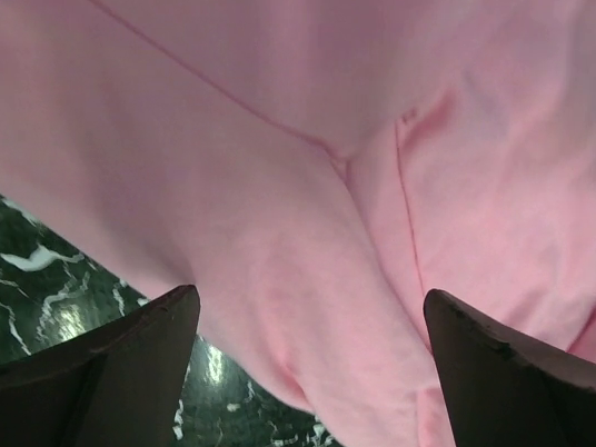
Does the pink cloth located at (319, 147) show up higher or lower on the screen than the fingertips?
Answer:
higher
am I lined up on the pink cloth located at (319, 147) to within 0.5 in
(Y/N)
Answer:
N
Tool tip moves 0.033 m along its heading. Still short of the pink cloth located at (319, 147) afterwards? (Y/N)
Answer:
Y
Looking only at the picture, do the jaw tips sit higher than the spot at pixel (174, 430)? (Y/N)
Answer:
Y
